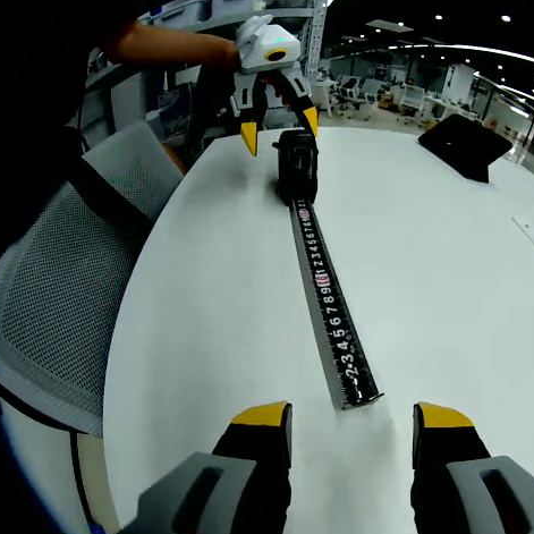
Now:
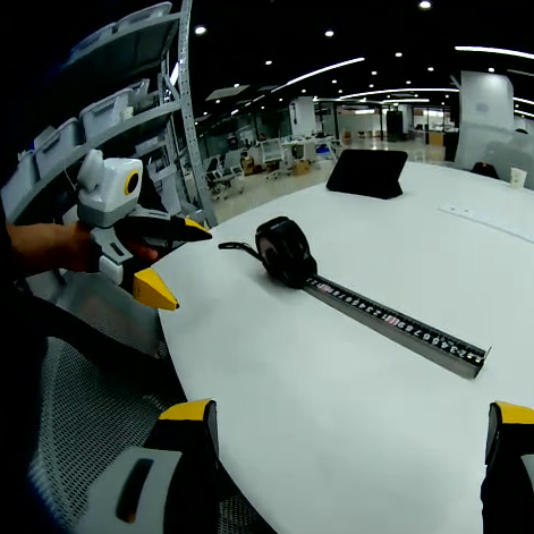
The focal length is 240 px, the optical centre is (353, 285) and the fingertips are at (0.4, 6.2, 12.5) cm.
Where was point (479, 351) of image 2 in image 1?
[371, 385]
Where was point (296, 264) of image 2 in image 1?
[294, 179]
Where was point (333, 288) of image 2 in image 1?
[310, 219]
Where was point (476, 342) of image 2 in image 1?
[377, 375]
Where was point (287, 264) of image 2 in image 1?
[287, 176]
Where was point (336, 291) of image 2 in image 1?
[308, 223]
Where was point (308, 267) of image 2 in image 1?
[306, 188]
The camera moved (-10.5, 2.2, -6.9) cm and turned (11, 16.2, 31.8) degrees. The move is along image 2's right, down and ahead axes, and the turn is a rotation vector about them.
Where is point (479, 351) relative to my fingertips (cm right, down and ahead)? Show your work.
In image 1: (371, 385)
Lens distortion: too large to triangulate
Estimated depth: about 19.9 cm
Right of the camera: about 11.9 cm
Down from the camera: about 6.2 cm
From the fingertips = (right, down, depth) - fingertips = (11.9, 6.2, 19.9) - (0.4, 6.2, 12.5) = (11.5, 0.0, 7.4) cm
If I closed now, would that point be between the fingertips? no
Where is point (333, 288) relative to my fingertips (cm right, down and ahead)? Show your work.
In image 1: (310, 219)
Lens distortion: small
With the camera's turn undone = (310, 219) rotated by (-11, -16.2, -31.8) degrees = (220, 315)
Disparity in x = 220 - 333 = -113 px
Pixels from centre = 220 - 353 = -133 px
Depth = (focal length * move right - pixels from centre * move ahead) / disparity = (240 * (-10.5) - (-133) * (-6.9)) / (-113) = (-2520 - 917.7) / (-113) = -3437.7 / (-113) = 30.4 cm
Right of the camera = (x - centre x) * depth / focal length = (333 - 353) * 30.4 / 240 = -2.5 cm
Down from the camera = (y - centre y) * depth / focal length = (288 - 285) * 30.4 / 240 = 0.4 cm
From the fingertips = (right, down, depth) - fingertips = (-2.5, 0.4, 30.4) - (0.4, 6.2, 12.5) = (-2.9, -5.8, 17.9) cm
If I closed now, would that point be between the fingertips? no
